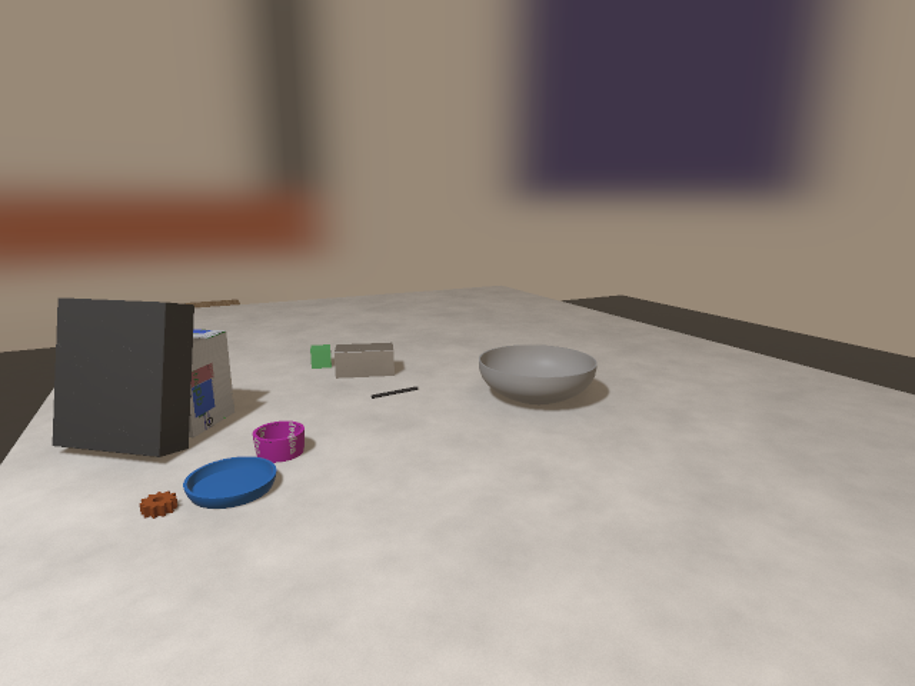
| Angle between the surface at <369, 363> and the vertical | 0 deg |
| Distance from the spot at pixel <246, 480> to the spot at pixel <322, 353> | 262 millimetres |
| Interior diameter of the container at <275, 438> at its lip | 32 millimetres |
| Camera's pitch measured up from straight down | 76 deg |
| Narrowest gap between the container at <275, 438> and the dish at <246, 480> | 9 millimetres |
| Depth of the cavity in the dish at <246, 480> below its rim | 7 millimetres |
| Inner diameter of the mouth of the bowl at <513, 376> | 107 millimetres |
